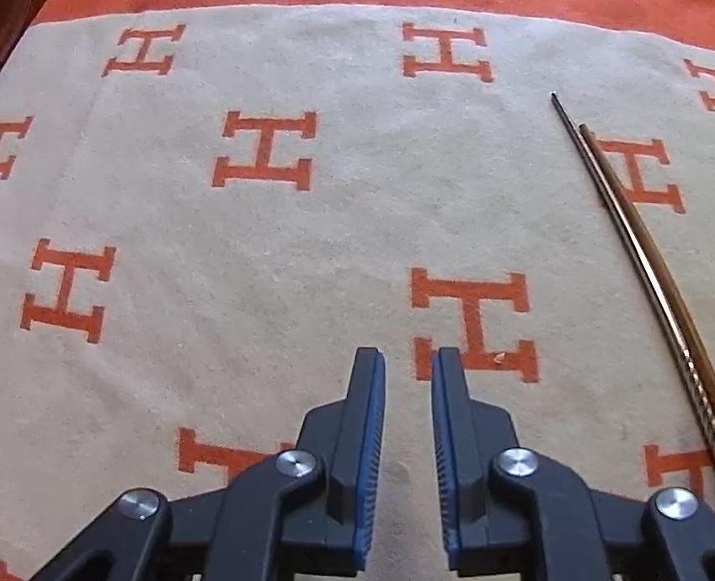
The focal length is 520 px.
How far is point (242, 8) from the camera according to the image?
0.269m

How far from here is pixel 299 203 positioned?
217mm

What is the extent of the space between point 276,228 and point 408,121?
0.263 ft

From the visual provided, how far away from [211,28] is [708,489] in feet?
1.110

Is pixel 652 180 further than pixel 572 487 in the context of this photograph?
Yes

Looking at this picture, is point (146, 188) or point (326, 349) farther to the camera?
point (146, 188)

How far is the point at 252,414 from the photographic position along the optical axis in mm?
185

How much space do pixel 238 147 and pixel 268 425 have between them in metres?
0.126

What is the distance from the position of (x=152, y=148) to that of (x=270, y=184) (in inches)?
2.64

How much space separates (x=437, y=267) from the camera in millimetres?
203

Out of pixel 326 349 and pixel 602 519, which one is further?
pixel 326 349

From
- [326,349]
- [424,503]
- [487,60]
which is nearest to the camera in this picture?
[424,503]

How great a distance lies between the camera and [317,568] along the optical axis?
76mm

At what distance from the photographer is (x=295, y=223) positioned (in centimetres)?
21.3

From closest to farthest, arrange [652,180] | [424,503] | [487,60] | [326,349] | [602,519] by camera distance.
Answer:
[602,519] < [424,503] < [326,349] < [652,180] < [487,60]

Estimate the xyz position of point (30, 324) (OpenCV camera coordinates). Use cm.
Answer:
(-14.8, 2.0, 20.0)

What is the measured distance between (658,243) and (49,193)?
29.3 centimetres

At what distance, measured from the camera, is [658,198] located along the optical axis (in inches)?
8.26

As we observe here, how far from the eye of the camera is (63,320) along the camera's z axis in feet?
0.659

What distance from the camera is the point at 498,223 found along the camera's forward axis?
209 mm

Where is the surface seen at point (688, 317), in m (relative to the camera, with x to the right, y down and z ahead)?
(0.135, 0.015, 0.182)

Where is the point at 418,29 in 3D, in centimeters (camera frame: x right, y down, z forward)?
(3.2, -14.2, 25.6)

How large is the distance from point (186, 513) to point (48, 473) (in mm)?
144
